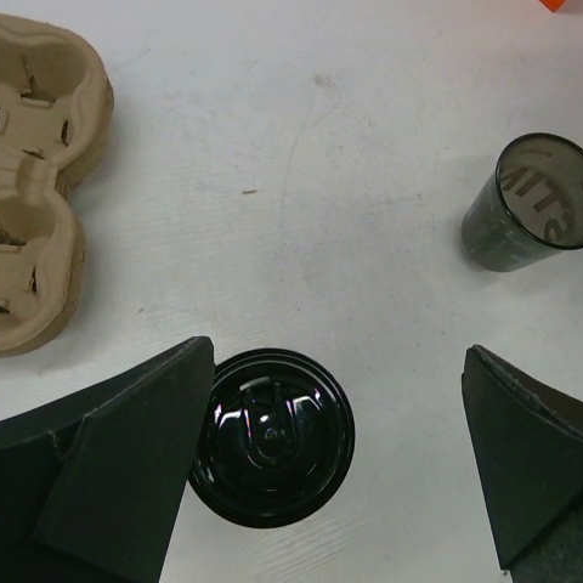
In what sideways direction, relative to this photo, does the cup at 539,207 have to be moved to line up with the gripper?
left
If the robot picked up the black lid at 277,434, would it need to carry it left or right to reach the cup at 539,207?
right
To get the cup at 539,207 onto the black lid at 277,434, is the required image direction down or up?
down
